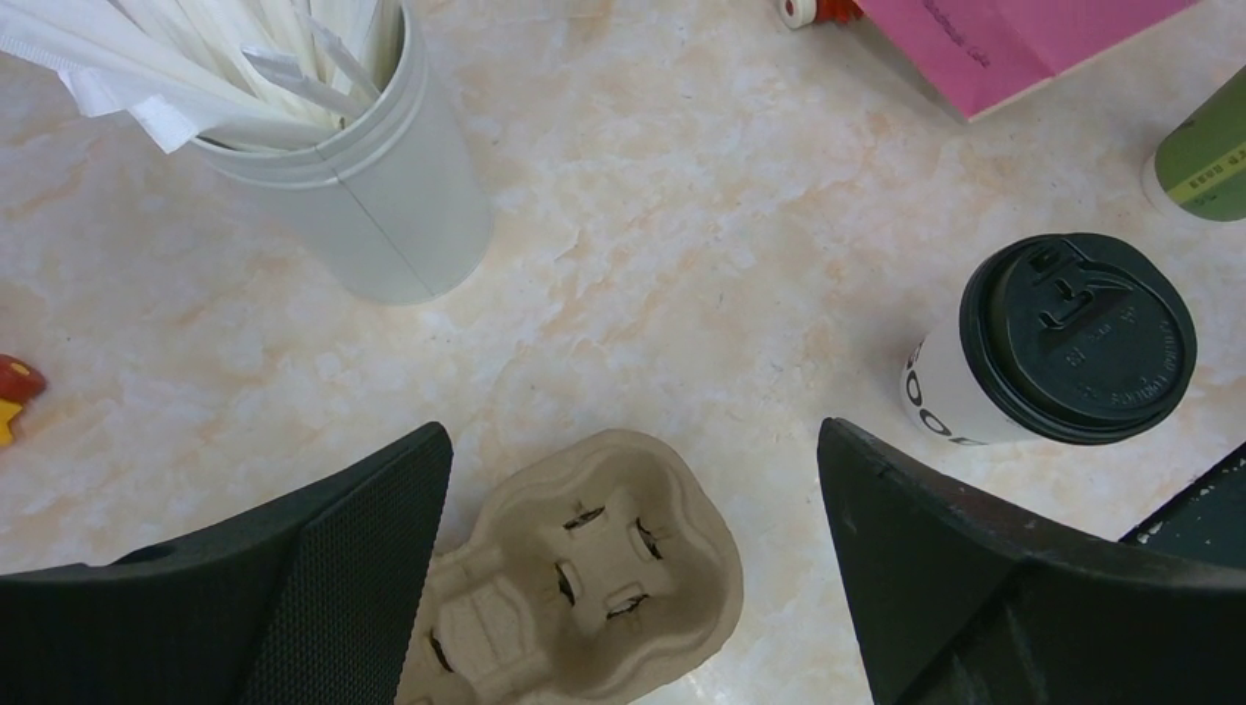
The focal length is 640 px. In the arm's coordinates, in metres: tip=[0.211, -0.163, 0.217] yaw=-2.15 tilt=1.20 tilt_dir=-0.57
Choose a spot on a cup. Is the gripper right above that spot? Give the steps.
Cup: pixel (382, 201)
Where the gripper would land: (635, 503)
Offset right in the image ≈ -0.112 m
Offset up in the image ≈ 0.122 m
Image right, in the arm's axes = (cos(yaw), sin(yaw)) = (cos(-2.15), sin(-2.15)) = (-0.547, -0.837)
Image up, in the arm's axes = (-sin(yaw), cos(yaw)) = (0.837, -0.547)
Move = offset right * image right + offset up * image up = -0.112 * (-0.547, -0.837) + 0.122 * (0.837, -0.547) = (0.163, 0.027) m
Goal = tip + move = (0.211, -0.163) + (0.163, 0.027) = (0.374, -0.136) m
Distance to move = sqrt(0.163^2 + 0.027^2) = 0.165 m
Lined up (within 0.02 m)? 0.165 >= 0.02, so no
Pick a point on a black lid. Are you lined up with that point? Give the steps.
Black lid: pixel (1074, 315)
Where the gripper would land: (635, 503)
Offset right in the image ≈ 0.176 m
Offset up in the image ≈ 0.067 m
Image right, in the arm's axes = (cos(yaw), sin(yaw)) = (cos(-2.15), sin(-2.15)) = (-0.547, -0.837)
Image up, in the arm's axes = (-sin(yaw), cos(yaw)) = (0.837, -0.547)
Move = offset right * image right + offset up * image up = 0.176 * (-0.547, -0.837) + 0.067 * (0.837, -0.547) = (-0.040, -0.184) m
Goal = tip + move = (0.211, -0.163) + (-0.040, -0.184) = (0.171, -0.347) m
Distance to move = sqrt((-0.040)^2 + (-0.184)^2) = 0.188 m
Lined up (within 0.02 m)? 0.188 >= 0.02, so no
